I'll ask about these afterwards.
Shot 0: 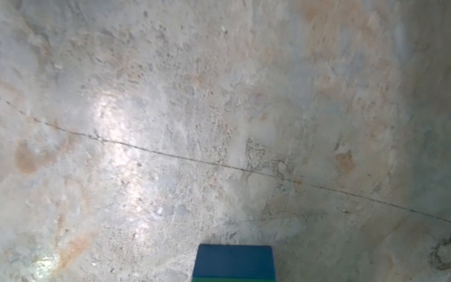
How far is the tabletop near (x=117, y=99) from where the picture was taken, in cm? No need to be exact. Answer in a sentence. The photo places the tabletop near (x=117, y=99) at a depth of 10 cm.
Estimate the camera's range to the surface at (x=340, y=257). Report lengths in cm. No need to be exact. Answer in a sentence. The camera sees the surface at (x=340, y=257) at a depth of 12 cm.
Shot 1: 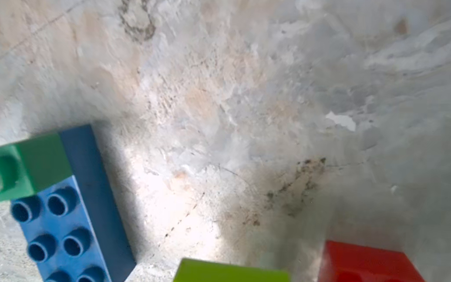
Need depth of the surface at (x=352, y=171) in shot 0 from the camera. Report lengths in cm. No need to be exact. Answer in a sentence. The camera sees the surface at (x=352, y=171) in shot 0 at a depth of 11 cm.
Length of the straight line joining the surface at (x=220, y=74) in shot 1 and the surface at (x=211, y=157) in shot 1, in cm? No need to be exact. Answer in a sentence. The segment joining the surface at (x=220, y=74) in shot 1 and the surface at (x=211, y=157) in shot 1 has a length of 3 cm.
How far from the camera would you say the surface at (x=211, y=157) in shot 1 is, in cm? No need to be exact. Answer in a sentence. The photo places the surface at (x=211, y=157) in shot 1 at a depth of 12 cm.
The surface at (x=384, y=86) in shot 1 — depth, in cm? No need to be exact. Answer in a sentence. Relative to the camera, the surface at (x=384, y=86) in shot 1 sits at a depth of 10 cm.
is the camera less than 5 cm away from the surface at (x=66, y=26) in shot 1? nope
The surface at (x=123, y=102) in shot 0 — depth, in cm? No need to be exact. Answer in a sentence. From where the picture was taken, the surface at (x=123, y=102) in shot 0 is about 10 cm away.
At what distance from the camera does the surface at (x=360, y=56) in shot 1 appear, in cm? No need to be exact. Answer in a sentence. From where the picture was taken, the surface at (x=360, y=56) in shot 1 is about 10 cm away.
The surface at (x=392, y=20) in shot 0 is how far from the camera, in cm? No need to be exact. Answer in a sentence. The depth of the surface at (x=392, y=20) in shot 0 is 9 cm.
